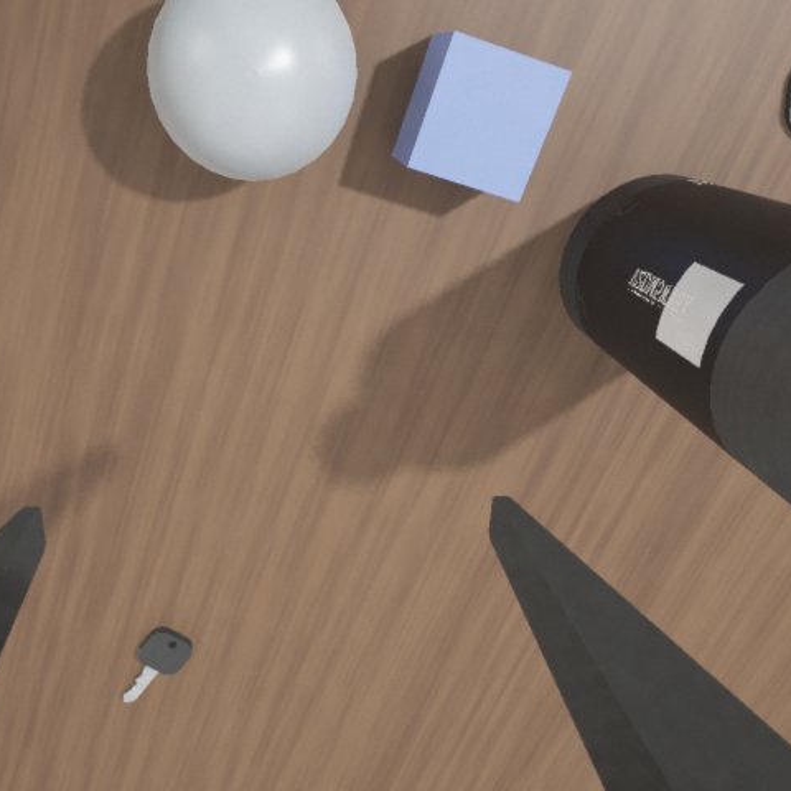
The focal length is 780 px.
Operator: How much reach is still needed along the approach axis to get level with the bottle?
Robot: 51 millimetres
Operator: Sideways distance, fingertips to the key at pixel [159, 658]?
Robot: left by 46 millimetres
Operator: Estimate the sideways and vertical offset of the bottle from the gripper's line of sight.
Robot: right by 104 millimetres; up by 21 millimetres
Operator: What is the lateral distance, with direction, from the gripper tips to the ball?
Robot: left by 2 millimetres
Operator: How far in front of the tool tip does the block at pixel [480, 114] sit along the tool axis, ignoring sideways offset?
Robot: 112 millimetres
Operator: With a tolerance of 49 millimetres, is the gripper pointed at the block at pixel [480, 114]?
Robot: no
Operator: how far pixel [147, 122] from gripper fingers
Robot: 156 millimetres
Operator: Please report the distance between the fingertips and pixel [9, 780].
Robot: 289 millimetres
